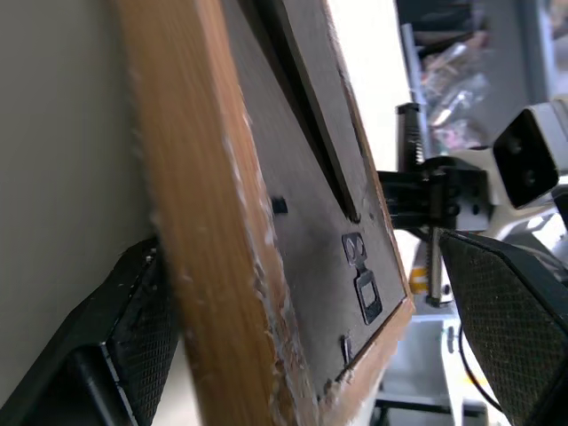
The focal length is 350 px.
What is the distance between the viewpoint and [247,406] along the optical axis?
63 millimetres

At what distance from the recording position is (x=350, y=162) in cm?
13.4

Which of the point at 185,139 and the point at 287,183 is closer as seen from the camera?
the point at 185,139

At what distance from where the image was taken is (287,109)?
10.2 cm

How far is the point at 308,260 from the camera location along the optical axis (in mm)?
91

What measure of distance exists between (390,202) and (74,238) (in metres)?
0.163

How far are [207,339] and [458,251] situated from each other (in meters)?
0.066

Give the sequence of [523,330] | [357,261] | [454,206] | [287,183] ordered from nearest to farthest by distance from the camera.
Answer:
1. [523,330]
2. [287,183]
3. [357,261]
4. [454,206]

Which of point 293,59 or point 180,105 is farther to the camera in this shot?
point 293,59

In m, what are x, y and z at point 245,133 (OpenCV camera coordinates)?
(-0.008, -0.017, 0.072)

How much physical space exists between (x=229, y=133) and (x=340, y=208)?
65 millimetres

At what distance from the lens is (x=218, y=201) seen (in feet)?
0.216

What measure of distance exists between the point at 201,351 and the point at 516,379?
0.061m

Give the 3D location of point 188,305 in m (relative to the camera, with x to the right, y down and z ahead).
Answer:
(-0.019, 0.018, 0.068)

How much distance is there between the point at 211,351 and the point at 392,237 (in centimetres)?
12.3

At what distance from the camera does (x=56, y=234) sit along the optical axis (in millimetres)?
74

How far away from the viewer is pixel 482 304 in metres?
0.079

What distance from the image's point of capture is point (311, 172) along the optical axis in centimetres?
10.7

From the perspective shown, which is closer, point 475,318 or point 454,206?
point 475,318

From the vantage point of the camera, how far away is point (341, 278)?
109mm

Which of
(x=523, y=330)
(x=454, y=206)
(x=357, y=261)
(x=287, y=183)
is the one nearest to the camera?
(x=523, y=330)

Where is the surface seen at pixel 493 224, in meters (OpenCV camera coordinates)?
(0.122, 0.006, 0.202)
